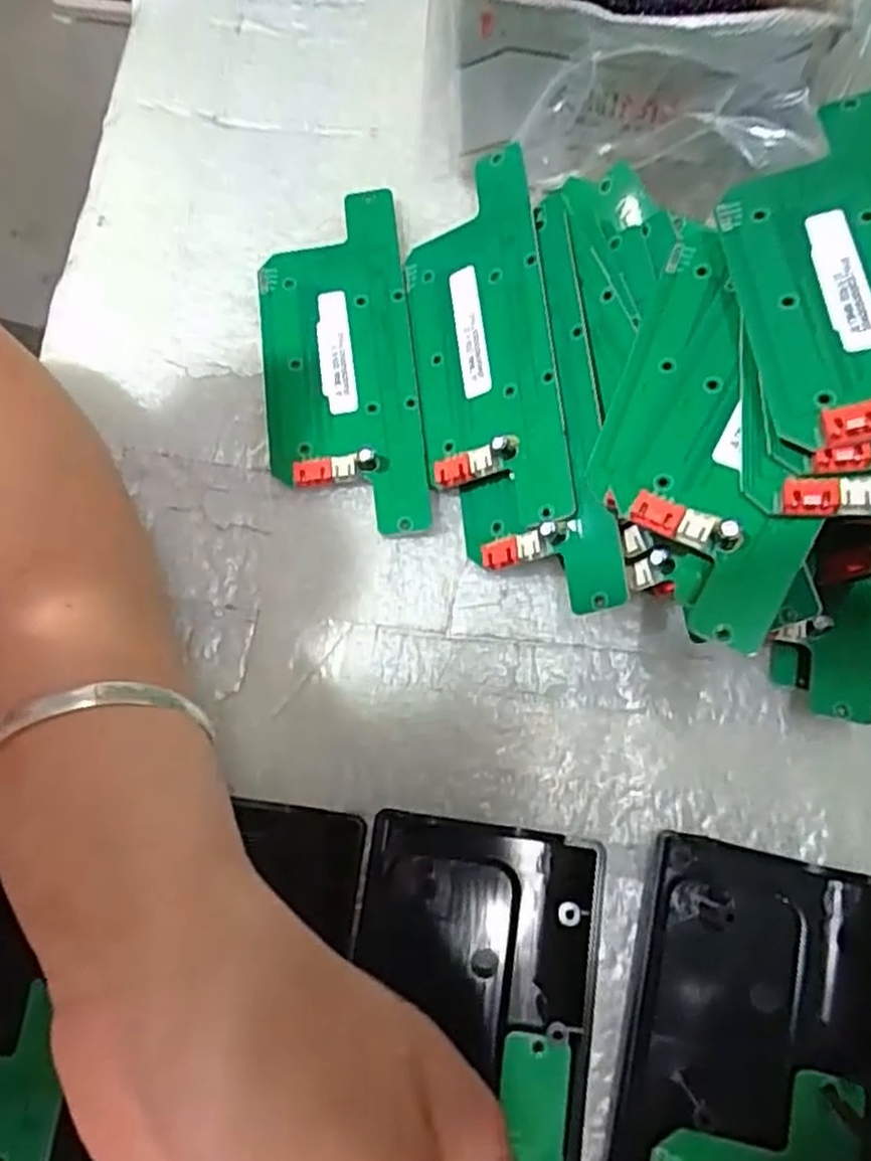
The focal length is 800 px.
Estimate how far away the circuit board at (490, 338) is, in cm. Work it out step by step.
Endpoints: (478, 162), (532, 528)
True size ~ 12.7 cm
Size in pixels = sqrt((532 - 478)**2 + (528 - 162)**2) = 370 px
Distance from the camera = focal length * true size / size in pixels = 800 * 12.7 / 370 = 27.5 cm
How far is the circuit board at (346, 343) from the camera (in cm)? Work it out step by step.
Endpoints: (348, 195), (387, 537)
True size ~ 12.4 cm
Size in pixels = sqrt((387 - 348)**2 + (537 - 195)**2) = 344 px
Distance from the camera = focal length * true size / size in pixels = 800 * 12.4 / 344 = 28.8 cm
